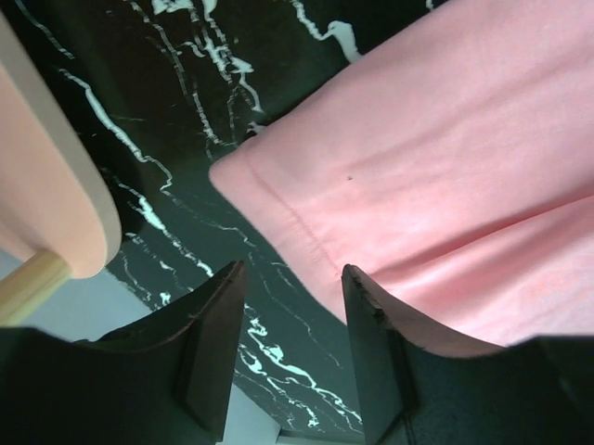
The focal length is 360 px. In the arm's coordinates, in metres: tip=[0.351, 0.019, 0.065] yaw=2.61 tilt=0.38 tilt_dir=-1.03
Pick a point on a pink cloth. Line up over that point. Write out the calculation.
Pink cloth: pixel (433, 171)
Where the gripper would land: (328, 203)
Error right in the picture: about 0.046 m
Error up in the picture: about 0.028 m
Picture right, in the arm's axes = (cos(yaw), sin(yaw)) = (cos(2.61), sin(2.61)) = (-0.862, 0.507)
Picture up, in the arm's axes = (-sin(yaw), cos(yaw)) = (-0.507, -0.862)
Move = error right * picture right + error up * picture up = 0.046 * (-0.862, 0.507) + 0.028 * (-0.507, -0.862) = (-0.054, -0.001) m
Goal = tip + move = (0.351, 0.019) + (-0.054, -0.001) = (0.297, 0.018) m
Length of the move = sqrt((-0.054)^2 + (-0.001)^2) = 0.054 m
Lined up before moving (within 0.02 m)? 0.054 >= 0.02, so no
